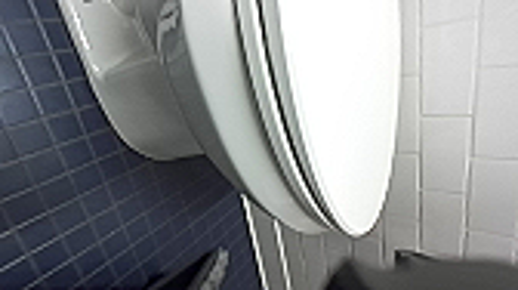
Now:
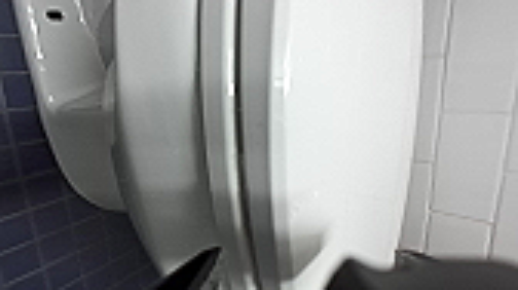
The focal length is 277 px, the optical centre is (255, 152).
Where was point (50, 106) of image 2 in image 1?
[97, 75]
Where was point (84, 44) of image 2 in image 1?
[113, 20]
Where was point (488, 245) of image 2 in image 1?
[466, 136]
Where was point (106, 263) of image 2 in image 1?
[159, 202]
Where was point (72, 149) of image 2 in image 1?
[121, 107]
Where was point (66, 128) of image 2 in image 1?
[114, 90]
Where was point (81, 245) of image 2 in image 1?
[138, 188]
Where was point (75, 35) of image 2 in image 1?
[105, 13]
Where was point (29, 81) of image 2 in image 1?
[78, 60]
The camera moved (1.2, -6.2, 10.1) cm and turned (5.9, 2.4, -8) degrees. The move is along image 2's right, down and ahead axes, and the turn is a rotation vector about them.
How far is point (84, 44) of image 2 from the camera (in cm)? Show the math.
Same point in image 1: (113, 20)
Lens distortion: small
Without the rotation = (113, 20) rotated by (-5.9, -2.4, 8) degrees = (123, 33)
Shift in x = 123 - 84 = 39 px
Pixels from centre = 123 - 255 = -132 px
Depth = (focal length * move right - pixels from centre * move ahead) / shift = (277 * 1.2 - (-132) * 10.1) / 39 = (332.4 - (-1333.2)) / 39 = 1665.6 / 39 = 42.7 cm
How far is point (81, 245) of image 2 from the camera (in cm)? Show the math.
Same point in image 1: (138, 188)
Lens distortion: small
Without the rotation = (138, 188) rotated by (-5.9, -2.4, 8) degrees = (116, 200)
Shift in y = 200 - 245 = -45 px
Pixels from centre = 200 - 152 = 48 px
Depth = (focal length * move down - pixels from centre * move ahead) / shift = (277 * (-6.2) - 48 * 10.1) / (-45) = (-1717.4 - 484.8) / (-45) = -2202.2 / (-45) = 48.9 cm
